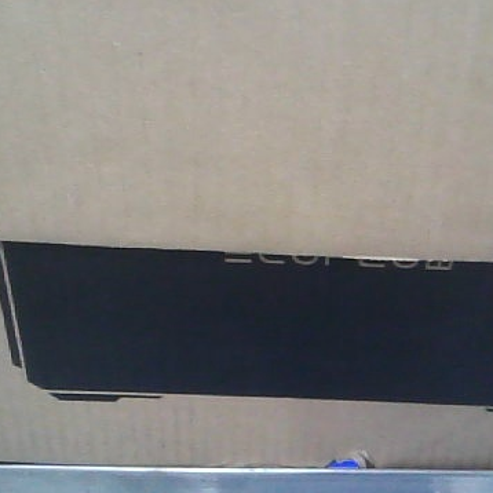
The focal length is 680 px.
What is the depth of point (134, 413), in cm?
28.5
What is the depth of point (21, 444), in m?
0.297
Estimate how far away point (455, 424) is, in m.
0.287
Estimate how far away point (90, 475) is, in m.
0.304
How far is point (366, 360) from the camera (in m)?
0.271
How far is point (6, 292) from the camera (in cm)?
25.5
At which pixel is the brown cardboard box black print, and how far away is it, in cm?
(51, 248), 24.6 cm
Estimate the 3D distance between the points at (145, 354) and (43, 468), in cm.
8.3
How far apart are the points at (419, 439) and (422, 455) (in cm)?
0.9
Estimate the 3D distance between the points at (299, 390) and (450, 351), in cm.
6.3
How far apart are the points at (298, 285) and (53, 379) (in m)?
0.109
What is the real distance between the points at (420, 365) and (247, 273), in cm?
8.0
